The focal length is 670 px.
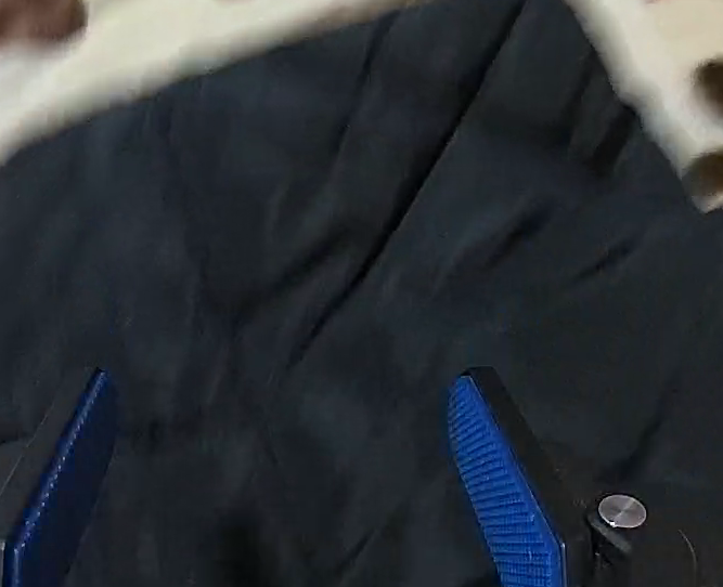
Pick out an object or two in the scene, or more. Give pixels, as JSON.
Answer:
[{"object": "black garment", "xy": [283, 266]}]

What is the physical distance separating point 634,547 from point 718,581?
0.01m

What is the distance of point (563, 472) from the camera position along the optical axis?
0.287 ft

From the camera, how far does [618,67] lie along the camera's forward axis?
0.996 feet

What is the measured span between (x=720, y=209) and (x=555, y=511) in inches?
8.47

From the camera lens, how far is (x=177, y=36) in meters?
0.47

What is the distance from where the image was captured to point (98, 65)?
0.47 metres

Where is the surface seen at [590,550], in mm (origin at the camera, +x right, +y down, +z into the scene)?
(28, 32, 74)

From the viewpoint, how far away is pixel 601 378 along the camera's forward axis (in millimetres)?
221

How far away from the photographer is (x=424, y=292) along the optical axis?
25.9 centimetres

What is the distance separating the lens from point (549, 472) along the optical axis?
0.09 meters

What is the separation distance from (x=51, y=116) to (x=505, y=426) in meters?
0.47

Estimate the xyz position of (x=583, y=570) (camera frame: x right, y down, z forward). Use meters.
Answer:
(0.027, 0.033, 0.072)

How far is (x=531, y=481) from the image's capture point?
8.6 centimetres
